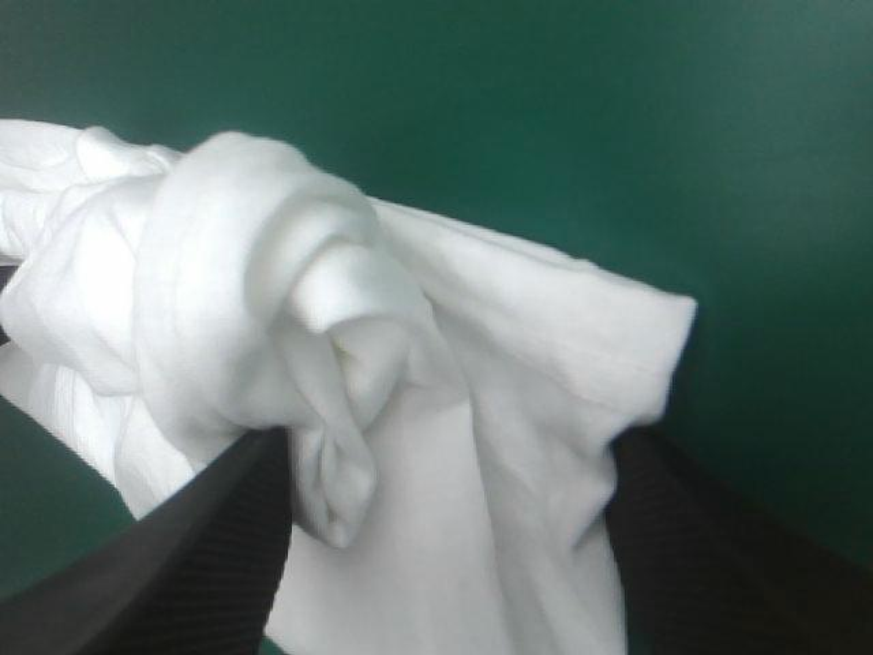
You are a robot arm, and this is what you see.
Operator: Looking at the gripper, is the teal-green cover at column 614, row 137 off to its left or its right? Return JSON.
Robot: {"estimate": "right"}
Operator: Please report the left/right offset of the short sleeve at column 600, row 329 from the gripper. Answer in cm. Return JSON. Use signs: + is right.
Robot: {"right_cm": 2.6}
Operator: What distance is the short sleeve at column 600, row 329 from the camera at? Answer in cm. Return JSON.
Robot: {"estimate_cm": 11.0}
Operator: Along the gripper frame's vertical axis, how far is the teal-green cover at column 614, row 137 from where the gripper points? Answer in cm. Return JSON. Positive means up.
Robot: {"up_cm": 5.9}
